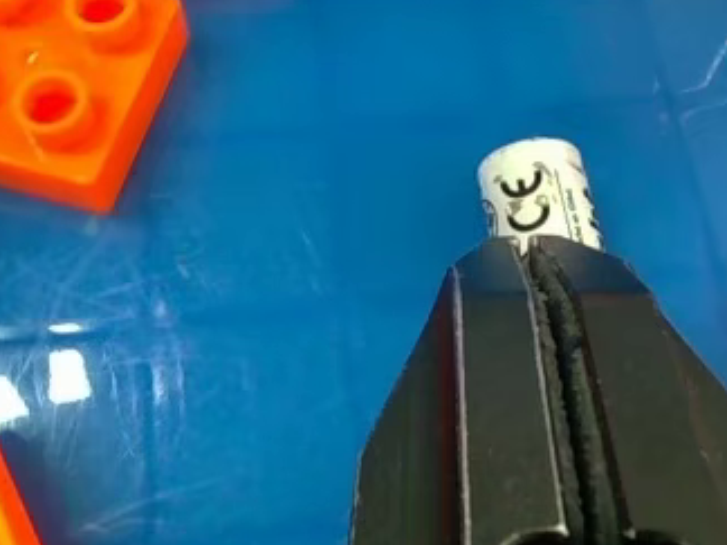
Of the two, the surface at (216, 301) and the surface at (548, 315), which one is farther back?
surface at (216, 301)

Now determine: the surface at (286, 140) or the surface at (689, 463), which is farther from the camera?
surface at (286, 140)

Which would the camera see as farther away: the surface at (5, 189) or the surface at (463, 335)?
surface at (5, 189)

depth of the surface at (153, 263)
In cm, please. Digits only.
12.1

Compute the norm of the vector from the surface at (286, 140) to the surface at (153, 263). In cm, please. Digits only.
2.6

